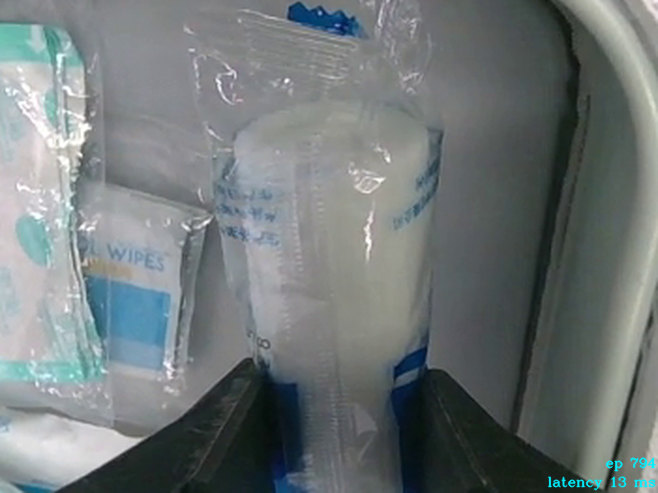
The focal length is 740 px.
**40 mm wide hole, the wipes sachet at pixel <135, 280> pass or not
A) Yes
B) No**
A)

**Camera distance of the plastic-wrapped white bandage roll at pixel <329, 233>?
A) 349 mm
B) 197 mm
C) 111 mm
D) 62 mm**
C)

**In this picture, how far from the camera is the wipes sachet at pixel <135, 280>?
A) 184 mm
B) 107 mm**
A)

